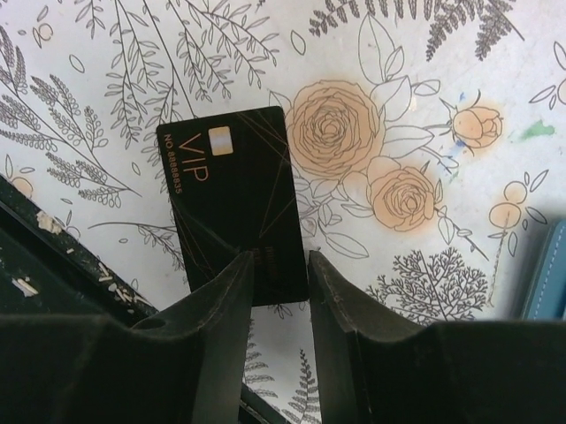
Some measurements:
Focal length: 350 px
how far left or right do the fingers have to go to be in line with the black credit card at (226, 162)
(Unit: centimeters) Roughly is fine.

2 centimeters to the left

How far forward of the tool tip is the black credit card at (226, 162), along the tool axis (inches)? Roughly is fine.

1 inch

